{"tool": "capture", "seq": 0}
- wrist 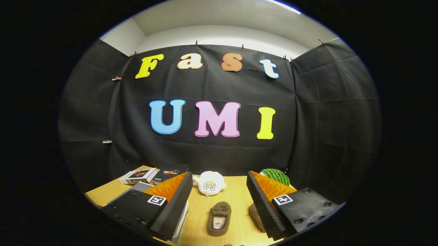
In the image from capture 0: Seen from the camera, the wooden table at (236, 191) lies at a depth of 22 inches.
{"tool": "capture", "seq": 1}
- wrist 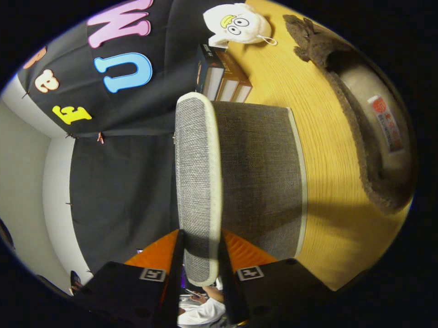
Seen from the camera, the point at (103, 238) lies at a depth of 31 inches.
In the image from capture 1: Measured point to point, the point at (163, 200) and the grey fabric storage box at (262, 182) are 39 inches apart.
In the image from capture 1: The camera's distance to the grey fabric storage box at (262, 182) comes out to 7 inches.
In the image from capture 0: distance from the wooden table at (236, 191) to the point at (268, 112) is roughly 29 inches
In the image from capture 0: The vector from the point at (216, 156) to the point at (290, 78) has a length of 46 inches.
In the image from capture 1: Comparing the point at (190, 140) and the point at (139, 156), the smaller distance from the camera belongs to the point at (190, 140).
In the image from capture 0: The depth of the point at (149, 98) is 32 inches.
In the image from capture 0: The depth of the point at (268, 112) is 36 inches.
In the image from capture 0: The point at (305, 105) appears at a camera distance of 33 inches.
